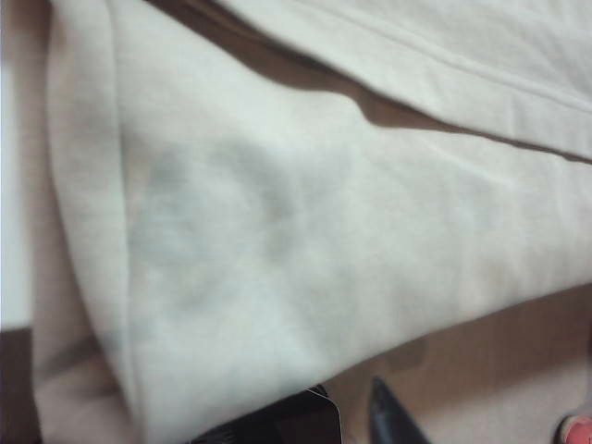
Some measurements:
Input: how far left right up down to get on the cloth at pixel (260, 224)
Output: Left 0.1 inches / up 1.2 inches
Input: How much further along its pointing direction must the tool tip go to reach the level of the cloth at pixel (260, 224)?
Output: 1.0 inches
